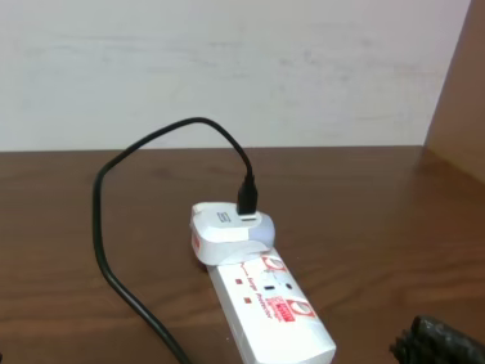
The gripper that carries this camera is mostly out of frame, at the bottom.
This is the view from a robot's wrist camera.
### How far apart are the jaw tips and the socket @ (272, 310)? Give it in inches.
9.0 inches

### Quick sanity check: is the white adapter @ (225, 232) closer than 20 inches to the end effector tips? Return a boolean.
True

